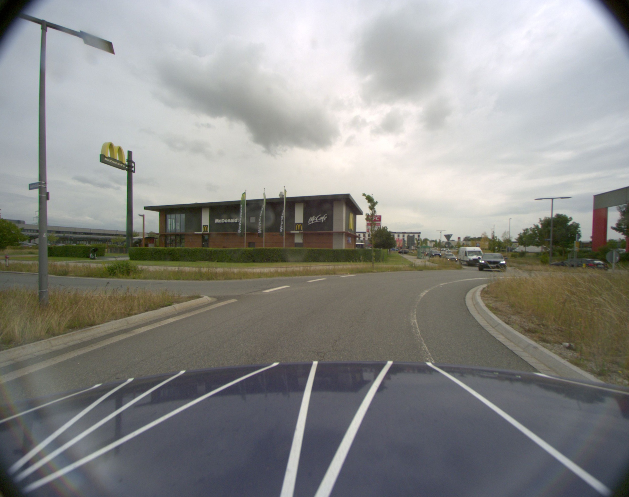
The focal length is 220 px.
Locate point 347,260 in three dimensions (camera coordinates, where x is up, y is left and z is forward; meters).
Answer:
(-1.15, -3.78, 26.63)

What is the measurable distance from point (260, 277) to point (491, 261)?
64.4 feet

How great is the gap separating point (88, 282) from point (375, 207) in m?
18.7

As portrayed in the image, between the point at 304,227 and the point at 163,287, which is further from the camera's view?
the point at 304,227

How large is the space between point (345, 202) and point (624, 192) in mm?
44742

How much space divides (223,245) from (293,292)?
35.1m

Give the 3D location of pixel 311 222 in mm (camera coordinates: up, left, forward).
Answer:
(4441, 587, 34538)

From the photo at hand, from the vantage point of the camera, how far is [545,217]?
4232 cm

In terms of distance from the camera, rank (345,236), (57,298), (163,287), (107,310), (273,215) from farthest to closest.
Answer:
1. (273,215)
2. (345,236)
3. (163,287)
4. (57,298)
5. (107,310)

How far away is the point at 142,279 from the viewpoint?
42.3 ft

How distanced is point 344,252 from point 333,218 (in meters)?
8.75

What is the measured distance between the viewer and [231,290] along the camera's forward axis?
9352mm

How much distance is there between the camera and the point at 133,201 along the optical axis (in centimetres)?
4352

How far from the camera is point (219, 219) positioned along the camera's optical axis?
132 feet

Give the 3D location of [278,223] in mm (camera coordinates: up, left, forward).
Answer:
(4581, 6086, 36353)

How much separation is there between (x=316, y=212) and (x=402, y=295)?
86.8 feet

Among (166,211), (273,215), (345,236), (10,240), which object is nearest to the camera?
(10,240)

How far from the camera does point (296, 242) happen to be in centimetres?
3546

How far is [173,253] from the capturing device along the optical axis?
80.8 ft

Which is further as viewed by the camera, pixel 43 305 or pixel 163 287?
pixel 163 287

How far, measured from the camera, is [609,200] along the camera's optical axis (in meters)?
37.8

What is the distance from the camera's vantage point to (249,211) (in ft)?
125

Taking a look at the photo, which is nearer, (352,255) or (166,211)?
(352,255)
